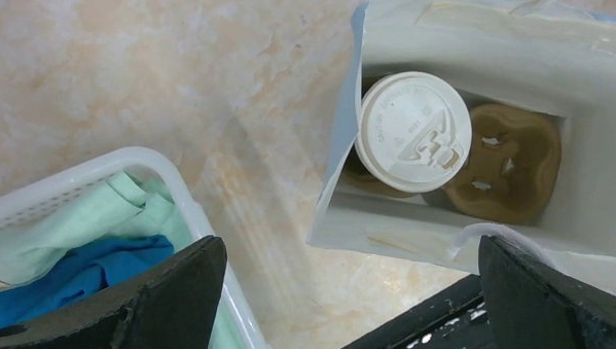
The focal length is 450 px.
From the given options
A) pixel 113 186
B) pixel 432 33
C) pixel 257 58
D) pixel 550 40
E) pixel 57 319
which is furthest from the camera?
pixel 257 58

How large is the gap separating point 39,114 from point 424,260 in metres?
0.431

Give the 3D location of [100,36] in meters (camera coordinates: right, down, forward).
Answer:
(-0.203, -0.136, 0.463)

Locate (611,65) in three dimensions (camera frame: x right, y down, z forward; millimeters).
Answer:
(177, -64, 243)

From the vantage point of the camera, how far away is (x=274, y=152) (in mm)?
459

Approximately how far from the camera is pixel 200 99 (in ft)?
1.511

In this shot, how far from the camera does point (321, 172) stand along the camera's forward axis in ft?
1.499

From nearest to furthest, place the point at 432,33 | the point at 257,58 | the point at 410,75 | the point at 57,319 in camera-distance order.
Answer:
the point at 57,319 < the point at 432,33 < the point at 410,75 < the point at 257,58

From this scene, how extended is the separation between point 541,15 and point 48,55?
0.456m

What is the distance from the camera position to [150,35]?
1.508 ft

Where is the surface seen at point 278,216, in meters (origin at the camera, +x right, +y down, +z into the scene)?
(-0.030, 0.044, 0.463)

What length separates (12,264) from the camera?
0.360 m

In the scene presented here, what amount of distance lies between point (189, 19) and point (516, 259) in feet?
1.385

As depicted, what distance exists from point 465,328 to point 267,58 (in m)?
0.349

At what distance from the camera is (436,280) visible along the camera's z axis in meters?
0.457

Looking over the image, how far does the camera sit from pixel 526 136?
1.353 feet

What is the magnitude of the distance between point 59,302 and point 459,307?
1.222 ft

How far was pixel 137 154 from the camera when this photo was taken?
0.361 metres

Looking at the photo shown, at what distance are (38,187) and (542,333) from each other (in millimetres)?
378

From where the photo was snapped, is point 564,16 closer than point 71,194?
Yes

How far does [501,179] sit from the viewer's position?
437mm

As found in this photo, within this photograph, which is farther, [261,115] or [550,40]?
[261,115]

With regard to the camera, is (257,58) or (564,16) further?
(257,58)
